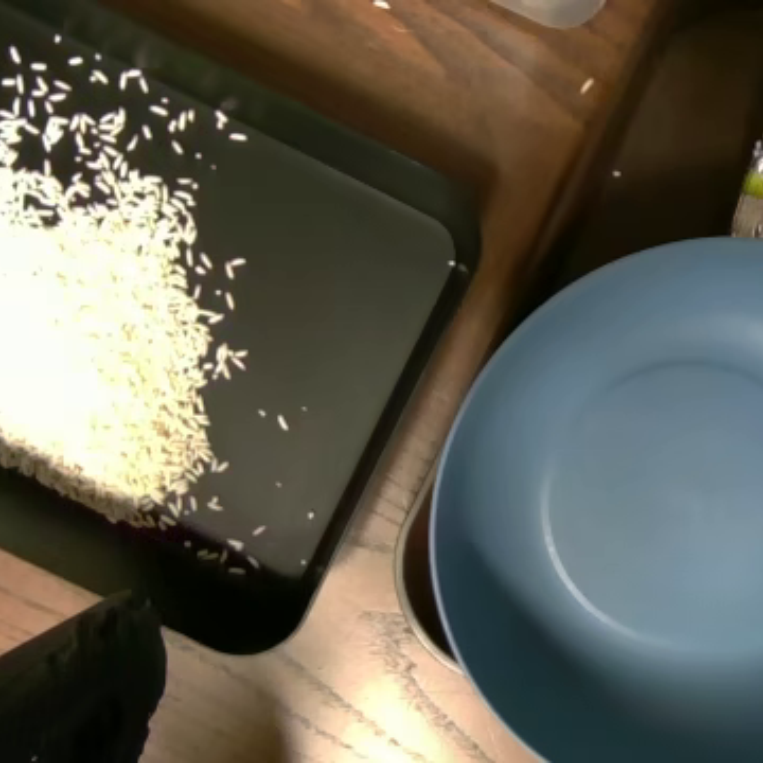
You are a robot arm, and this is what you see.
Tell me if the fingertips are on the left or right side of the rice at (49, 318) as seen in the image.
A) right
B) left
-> A
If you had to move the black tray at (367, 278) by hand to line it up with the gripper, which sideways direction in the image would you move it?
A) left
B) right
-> B
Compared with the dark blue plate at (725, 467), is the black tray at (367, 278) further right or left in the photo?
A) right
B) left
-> B
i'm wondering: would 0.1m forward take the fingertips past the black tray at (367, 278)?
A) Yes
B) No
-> B
